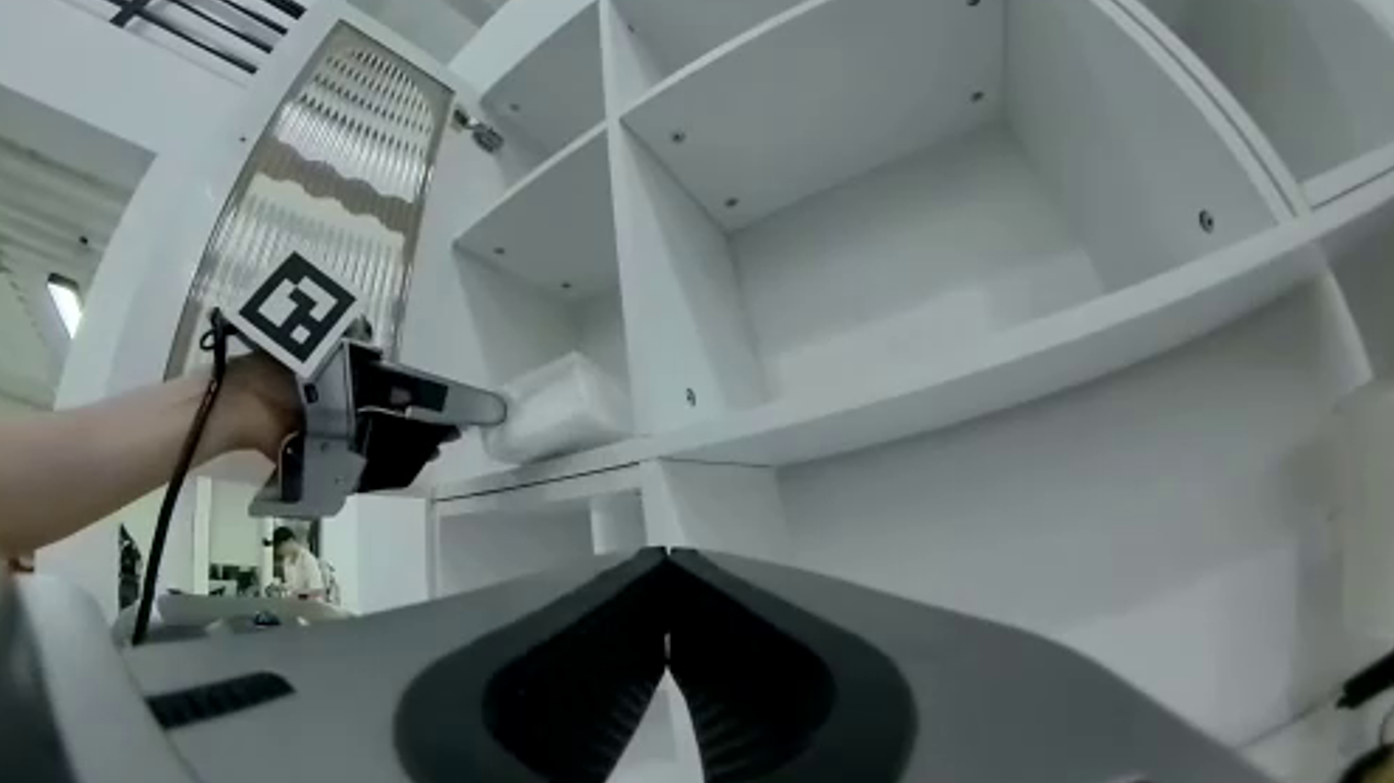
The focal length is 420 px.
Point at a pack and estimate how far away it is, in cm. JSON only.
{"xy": [559, 404], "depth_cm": 28.3}
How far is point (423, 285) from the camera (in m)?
0.469
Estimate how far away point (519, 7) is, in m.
1.801
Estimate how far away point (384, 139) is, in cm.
46.7
